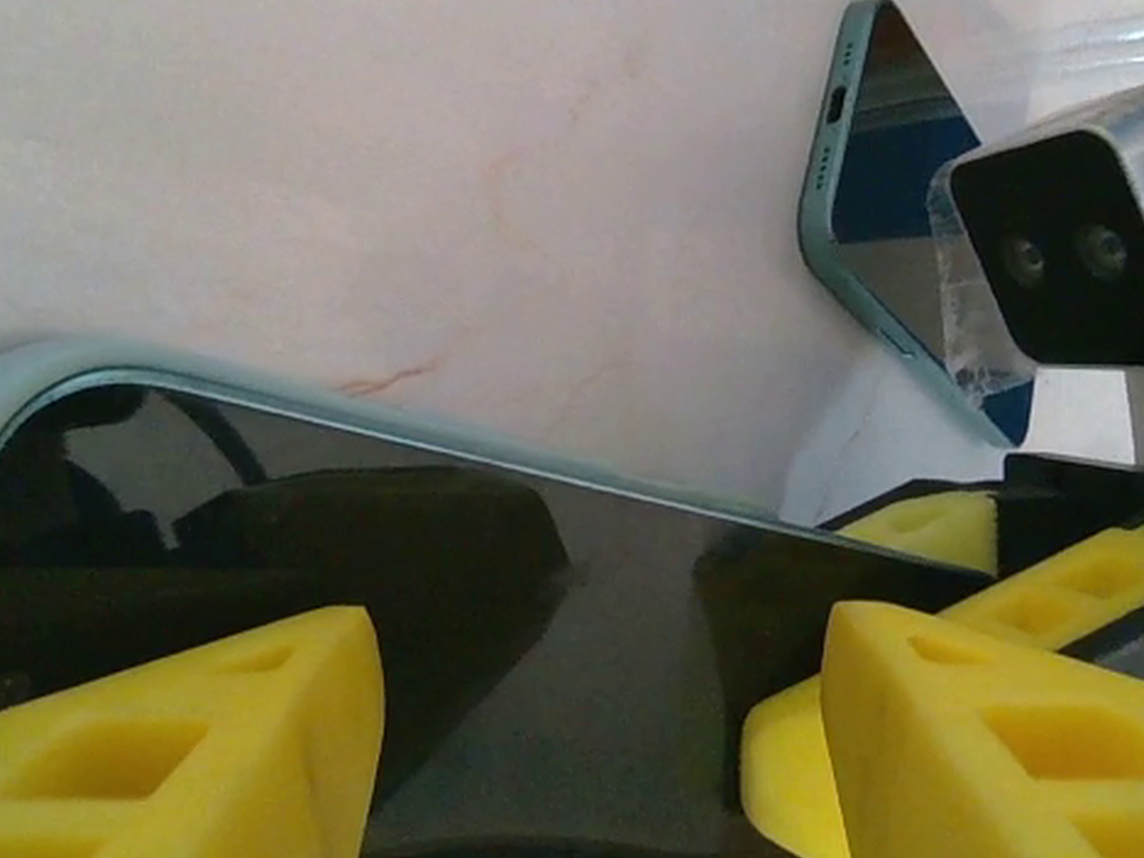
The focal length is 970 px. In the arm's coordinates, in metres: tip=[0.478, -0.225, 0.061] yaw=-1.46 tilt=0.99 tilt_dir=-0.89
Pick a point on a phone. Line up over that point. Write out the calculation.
Phone: at (891, 123)
Where the gripper would land: (466, 617)
Gap right in the image ≈ 0.147 m
Gap up in the image ≈ 0.077 m
Image right, in the arm's axes = (cos(yaw), sin(yaw)) = (cos(-1.46), sin(-1.46)) = (0.111, -0.994)
Image up, in the arm's axes = (-sin(yaw), cos(yaw)) = (0.994, 0.111)
Move = gap right * image right + gap up * image up = 0.147 * (0.111, -0.994) + 0.077 * (0.994, 0.111) = (0.093, -0.138) m
Target = tip + move = (0.478, -0.225) + (0.093, -0.138) = (0.571, -0.363) m
Length of the move = sqrt(0.093^2 + (-0.138)^2) = 0.166 m
Lined up before moving (within 0.02 m)? 0.166 >= 0.02, so no
